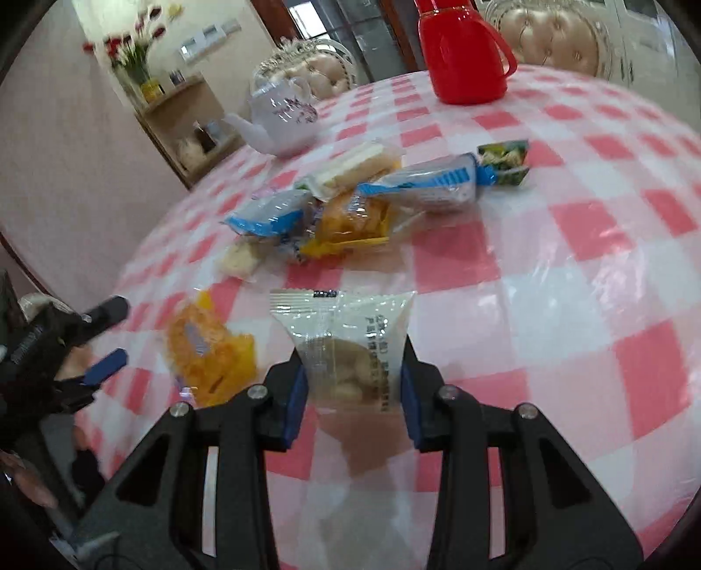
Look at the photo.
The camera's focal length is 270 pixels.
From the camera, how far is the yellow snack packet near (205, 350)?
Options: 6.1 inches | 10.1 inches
6.1 inches
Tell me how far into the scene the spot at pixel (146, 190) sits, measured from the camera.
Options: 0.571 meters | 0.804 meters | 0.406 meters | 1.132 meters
0.804 meters
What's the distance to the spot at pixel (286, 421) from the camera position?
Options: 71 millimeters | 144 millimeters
71 millimeters
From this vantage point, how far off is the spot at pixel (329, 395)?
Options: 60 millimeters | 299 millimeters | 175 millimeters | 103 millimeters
103 millimeters
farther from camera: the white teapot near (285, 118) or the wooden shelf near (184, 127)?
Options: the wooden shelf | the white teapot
the wooden shelf
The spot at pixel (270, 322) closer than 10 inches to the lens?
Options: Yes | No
Yes
